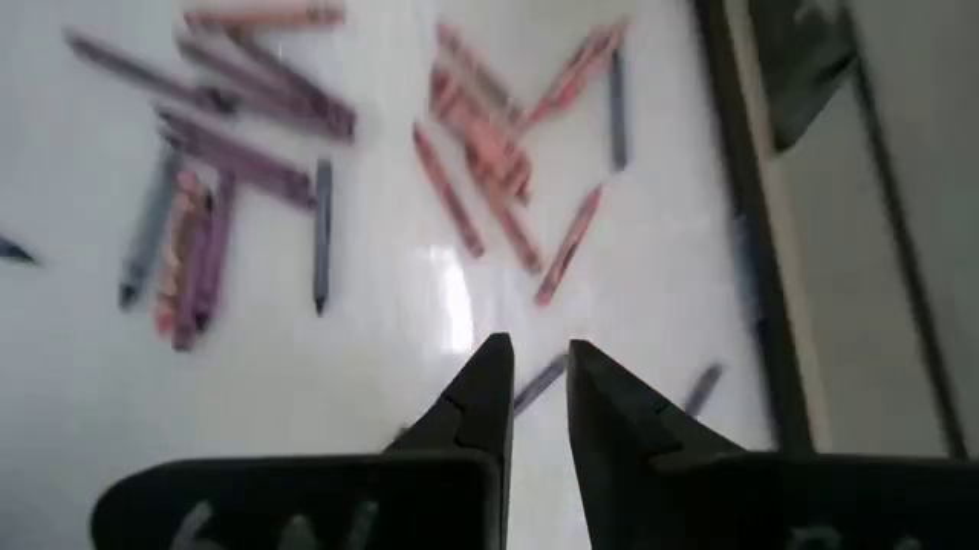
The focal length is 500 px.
the red crayon at pixel 589,207 L/R of the gripper = right
forward gripper travel left to the red crayon at pixel 589,207 (inches) = 10
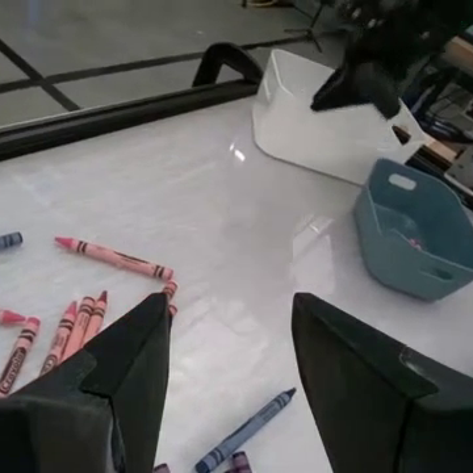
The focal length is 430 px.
the dark blue-grey crayon at pixel 8,241 L/R of the gripper = left
forward gripper travel left to the dark blue-grey crayon at pixel 8,241 (inches) = 7
